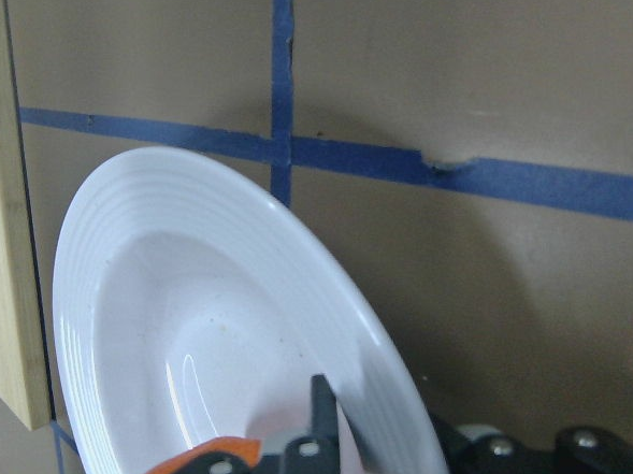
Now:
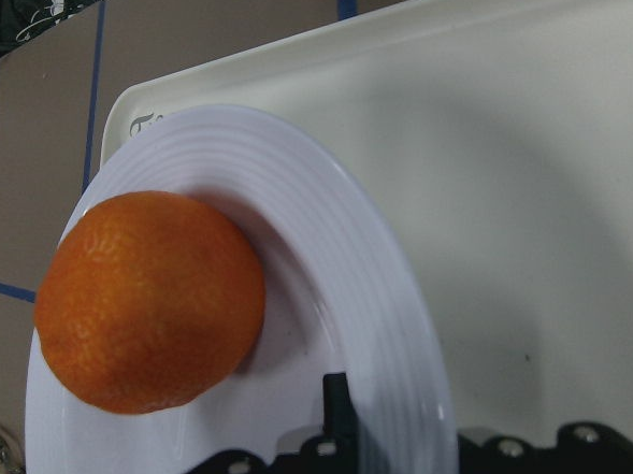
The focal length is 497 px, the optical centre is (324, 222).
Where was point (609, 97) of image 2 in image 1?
out of view
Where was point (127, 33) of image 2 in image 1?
out of view
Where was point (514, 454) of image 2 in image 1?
on the gripper
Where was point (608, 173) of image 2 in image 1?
out of view
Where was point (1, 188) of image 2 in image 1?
out of view
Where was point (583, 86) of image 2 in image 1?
out of view
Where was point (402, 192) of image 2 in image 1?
out of view
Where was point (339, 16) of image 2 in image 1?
out of view
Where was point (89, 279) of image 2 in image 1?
out of view
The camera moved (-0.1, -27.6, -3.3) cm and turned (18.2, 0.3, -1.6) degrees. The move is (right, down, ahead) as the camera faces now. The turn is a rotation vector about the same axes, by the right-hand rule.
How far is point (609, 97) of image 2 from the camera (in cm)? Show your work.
In image 1: out of view, so can't triangulate
Depth by eye ≈ 15.1 cm
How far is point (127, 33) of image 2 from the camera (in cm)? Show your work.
In image 1: out of view, so can't triangulate
Depth by eye ≈ 35.4 cm
